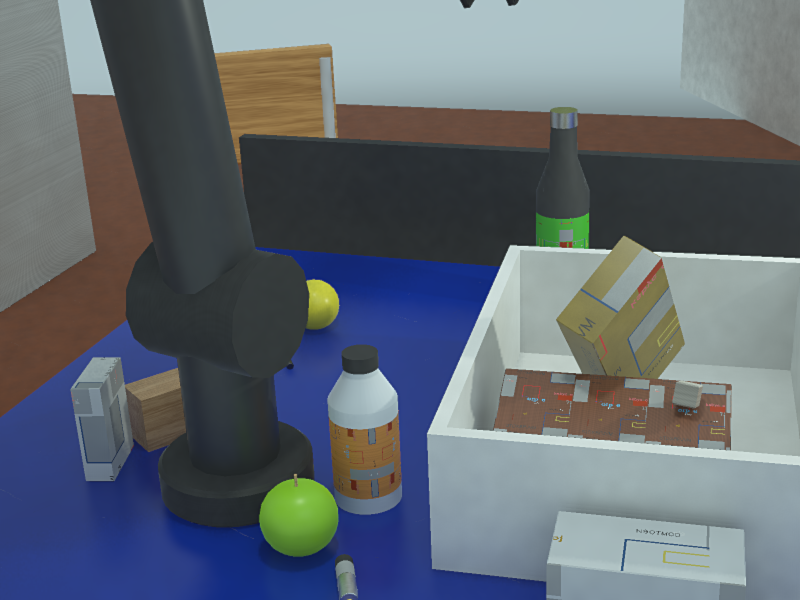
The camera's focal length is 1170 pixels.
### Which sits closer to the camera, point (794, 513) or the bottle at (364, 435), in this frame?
point (794, 513)

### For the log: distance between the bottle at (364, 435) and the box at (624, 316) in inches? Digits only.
9.4

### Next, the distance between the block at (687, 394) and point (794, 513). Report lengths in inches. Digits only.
6.1

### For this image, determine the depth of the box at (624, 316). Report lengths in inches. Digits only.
38.6

